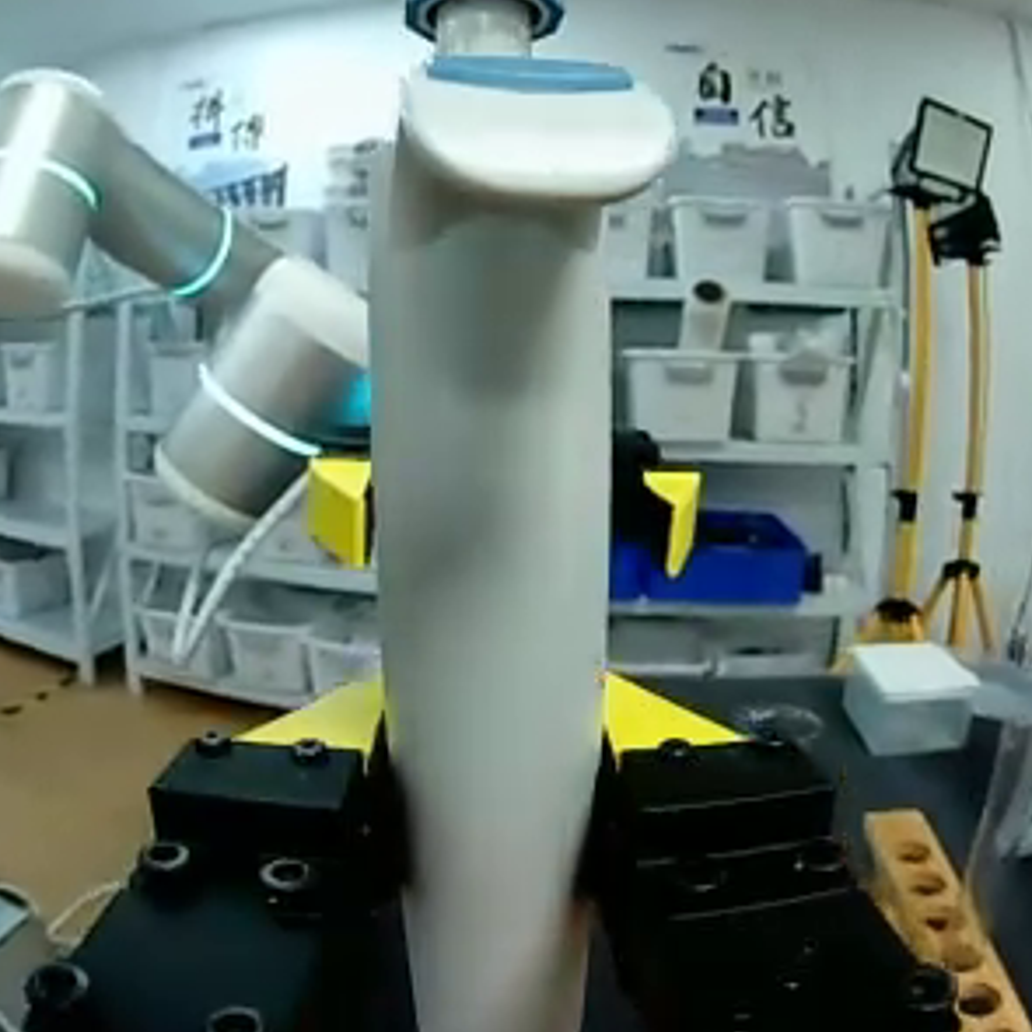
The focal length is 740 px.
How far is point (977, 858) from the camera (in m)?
0.364
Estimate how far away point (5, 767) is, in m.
1.547
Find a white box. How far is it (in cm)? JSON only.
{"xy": [680, 386], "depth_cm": 180.6}
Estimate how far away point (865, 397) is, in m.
2.143
